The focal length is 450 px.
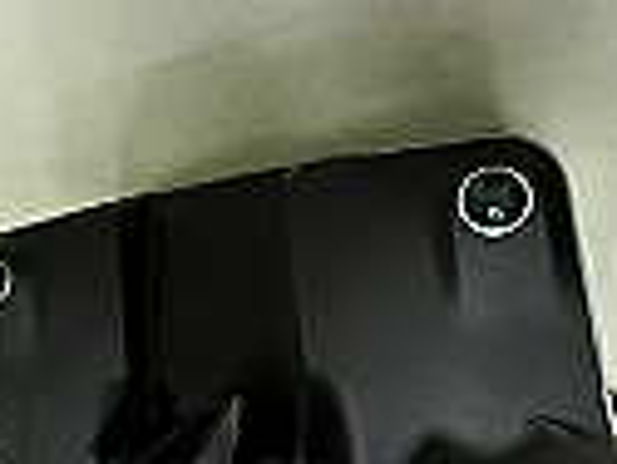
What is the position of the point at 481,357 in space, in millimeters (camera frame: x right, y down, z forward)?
(136, 99, 350)

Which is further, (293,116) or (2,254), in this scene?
(293,116)

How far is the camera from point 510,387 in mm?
344

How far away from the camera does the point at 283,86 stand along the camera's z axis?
2.299 ft

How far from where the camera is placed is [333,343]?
14.92 inches

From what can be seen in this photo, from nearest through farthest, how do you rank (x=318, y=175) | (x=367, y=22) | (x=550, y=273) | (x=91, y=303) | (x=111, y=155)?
(x=550, y=273) < (x=318, y=175) < (x=91, y=303) < (x=367, y=22) < (x=111, y=155)

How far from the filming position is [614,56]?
56.6 cm

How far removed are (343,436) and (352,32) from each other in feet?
1.825

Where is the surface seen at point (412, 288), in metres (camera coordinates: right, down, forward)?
(0.085, 0.047, 0.365)

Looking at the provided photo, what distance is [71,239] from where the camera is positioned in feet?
1.612

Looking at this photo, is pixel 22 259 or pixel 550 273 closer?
pixel 550 273

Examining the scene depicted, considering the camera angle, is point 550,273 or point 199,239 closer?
point 550,273

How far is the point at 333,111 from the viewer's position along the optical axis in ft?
2.228

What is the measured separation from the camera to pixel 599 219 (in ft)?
1.863

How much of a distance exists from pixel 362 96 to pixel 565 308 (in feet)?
1.429

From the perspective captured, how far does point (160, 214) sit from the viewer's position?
0.509 meters

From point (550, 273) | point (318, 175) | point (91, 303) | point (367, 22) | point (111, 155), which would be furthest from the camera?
point (111, 155)

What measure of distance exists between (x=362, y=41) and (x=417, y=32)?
7.9 centimetres

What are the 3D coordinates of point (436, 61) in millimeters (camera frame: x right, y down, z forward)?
(182, -242, 631)

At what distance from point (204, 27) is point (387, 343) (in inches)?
24.26

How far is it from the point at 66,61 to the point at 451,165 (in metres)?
0.778

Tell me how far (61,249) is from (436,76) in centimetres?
53.3

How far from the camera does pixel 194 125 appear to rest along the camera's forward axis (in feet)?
2.459
